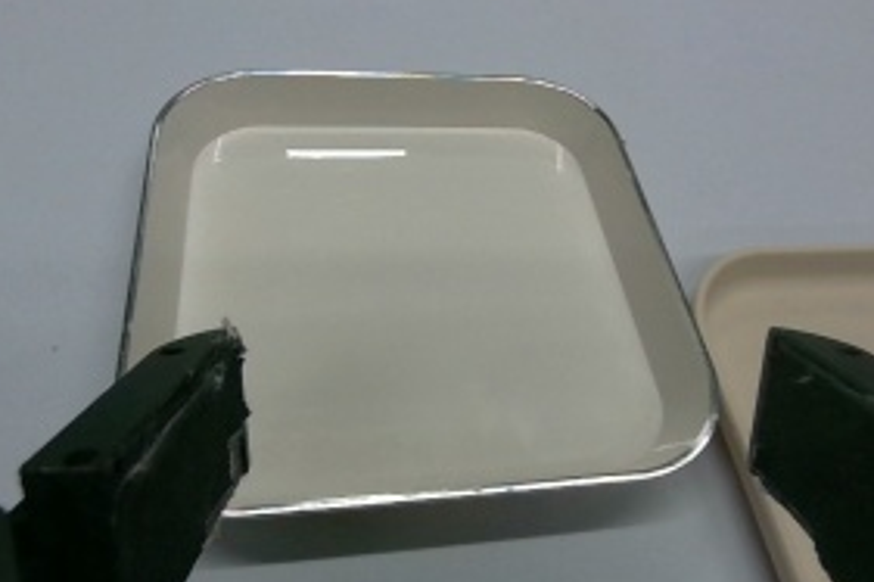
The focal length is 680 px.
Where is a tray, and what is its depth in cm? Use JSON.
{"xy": [396, 216], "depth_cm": 22.6}
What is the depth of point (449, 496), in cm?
15.8
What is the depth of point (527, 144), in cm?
25.6
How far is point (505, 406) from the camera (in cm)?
19.1
